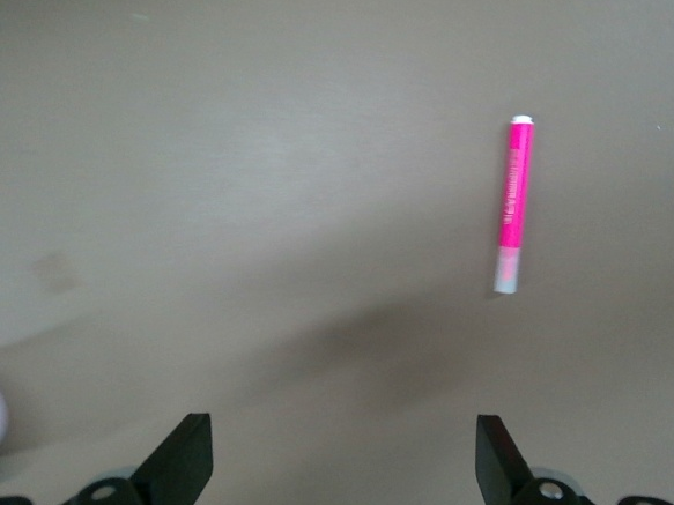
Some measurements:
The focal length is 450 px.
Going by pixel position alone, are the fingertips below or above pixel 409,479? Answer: above
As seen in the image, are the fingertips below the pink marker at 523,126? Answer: yes
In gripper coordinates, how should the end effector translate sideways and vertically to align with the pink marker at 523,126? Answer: right by 11.9 centimetres / up by 14.2 centimetres
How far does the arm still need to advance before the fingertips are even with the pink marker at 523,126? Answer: about 17.5 centimetres
